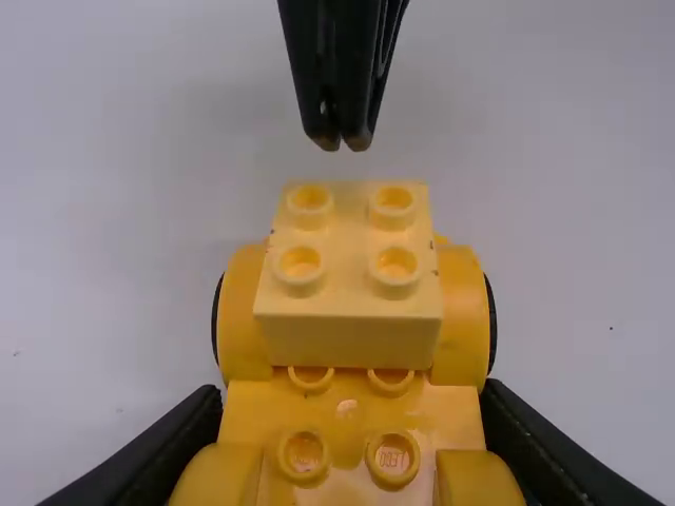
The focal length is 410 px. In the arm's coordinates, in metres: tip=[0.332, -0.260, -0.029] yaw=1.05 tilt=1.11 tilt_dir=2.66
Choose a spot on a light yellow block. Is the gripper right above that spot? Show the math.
Light yellow block: pixel (349, 341)
Going straight down, the gripper lands at: (348, 406)
Offset right in the image ≈ 0.003 m
Offset up in the image ≈ 0.003 m
Image right, in the arm's axes = (cos(yaw), sin(yaw)) = (cos(1.05), sin(1.05)) = (0.498, 0.867)
Image up, in the arm's axes = (-sin(yaw), cos(yaw)) = (-0.867, 0.498)
Move = offset right · image right + offset up · image up = 0.003 · (0.498, 0.867) + 0.003 · (-0.867, 0.498) = (-0.001, 0.004) m
Goal = tip + move = (0.332, -0.260) + (-0.001, 0.004) = (0.331, -0.256) m
Distance to move = √((-0.001)² + 0.004²) = 0.004 m
Lined up (within 0.02 m)? 0.004 < 0.02, so yes
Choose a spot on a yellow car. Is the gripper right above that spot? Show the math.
Yellow car: pixel (347, 421)
Going straight down, the gripper lands at: (348, 406)
Offset right in the image ≈ 0.001 m
Offset up in the image ≈ -0.008 m
Image right, in the arm's axes = (cos(yaw), sin(yaw)) = (cos(1.05), sin(1.05)) = (0.498, 0.867)
Image up, in the arm's axes = (-sin(yaw), cos(yaw)) = (-0.867, 0.498)
Move = offset right · image right + offset up · image up = 0.001 · (0.498, 0.867) + (-0.008) · (-0.867, 0.498) = (0.007, -0.003) m
Goal = tip + move = (0.332, -0.260) + (0.007, -0.003) = (0.339, -0.263) m
Distance to move = √(0.007² + (-0.003)²) = 0.008 m
Lined up (within 0.02 m)? 0.008 < 0.02, so yes
